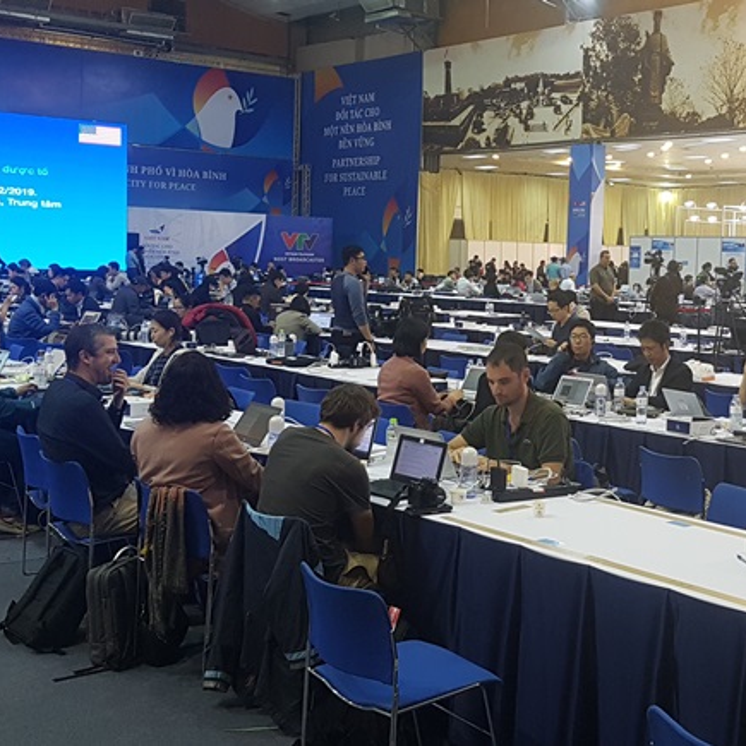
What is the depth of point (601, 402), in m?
6.477
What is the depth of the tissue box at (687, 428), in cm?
591.0
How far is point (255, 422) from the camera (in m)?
5.430
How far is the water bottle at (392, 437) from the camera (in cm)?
531.6
